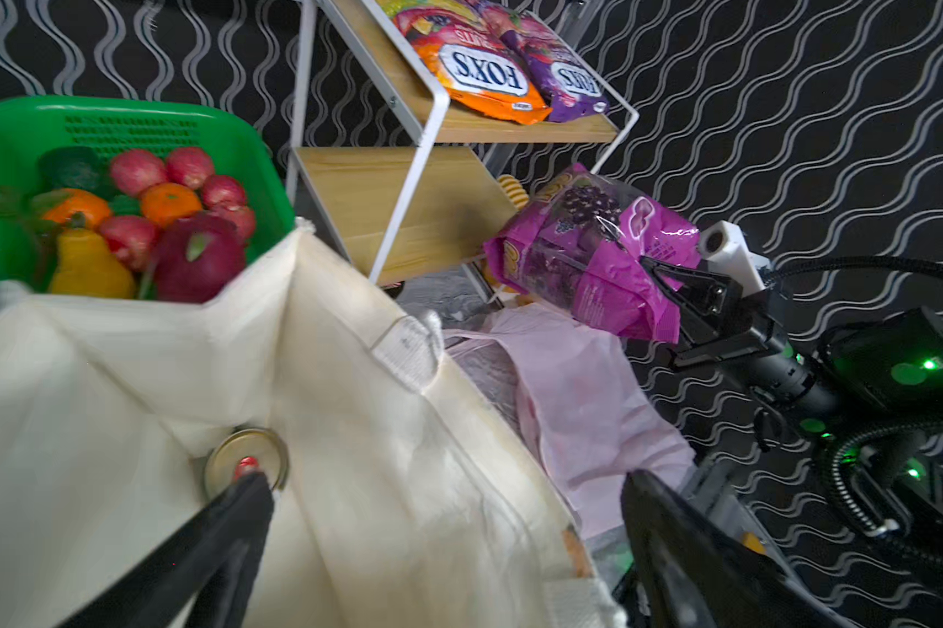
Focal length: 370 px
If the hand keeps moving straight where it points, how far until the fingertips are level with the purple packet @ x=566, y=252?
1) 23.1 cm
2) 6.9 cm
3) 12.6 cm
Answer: 1)
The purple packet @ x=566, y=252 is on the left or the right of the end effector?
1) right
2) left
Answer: 1)
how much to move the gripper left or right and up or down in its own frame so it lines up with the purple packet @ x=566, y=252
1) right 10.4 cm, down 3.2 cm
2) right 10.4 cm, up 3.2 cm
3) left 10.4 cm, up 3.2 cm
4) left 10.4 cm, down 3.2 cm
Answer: 1)
